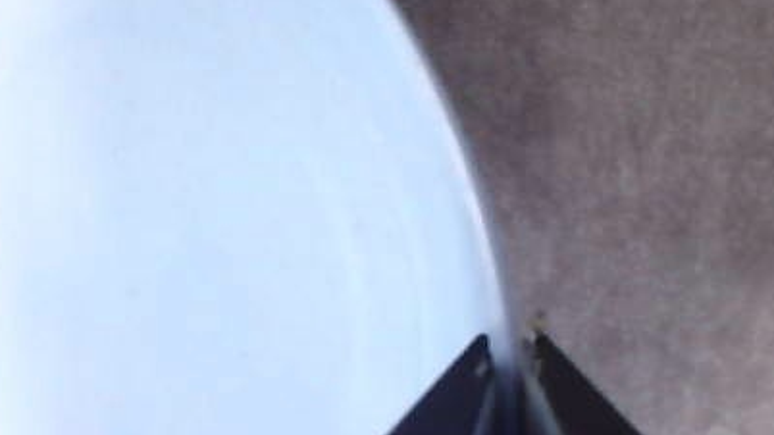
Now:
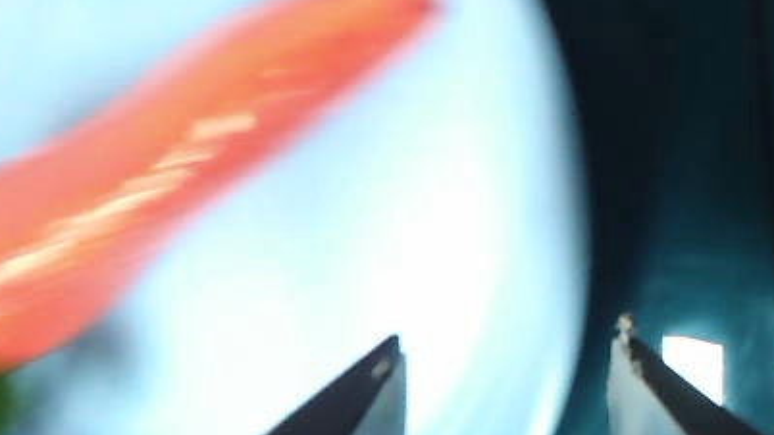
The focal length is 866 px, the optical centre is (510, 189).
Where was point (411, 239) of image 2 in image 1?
out of view
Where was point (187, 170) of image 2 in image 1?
out of view
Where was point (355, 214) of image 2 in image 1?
out of view
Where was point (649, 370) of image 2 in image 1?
on the gripper
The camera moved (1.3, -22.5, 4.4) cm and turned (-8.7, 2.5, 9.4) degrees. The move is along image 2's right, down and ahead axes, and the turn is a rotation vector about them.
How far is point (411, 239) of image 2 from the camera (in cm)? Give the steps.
Match in image 1: out of view, so can't triangulate
Depth by eye ≈ 18.7 cm
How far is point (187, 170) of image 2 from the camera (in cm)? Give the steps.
Match in image 1: out of view, so can't triangulate
Depth by eye ≈ 17.8 cm
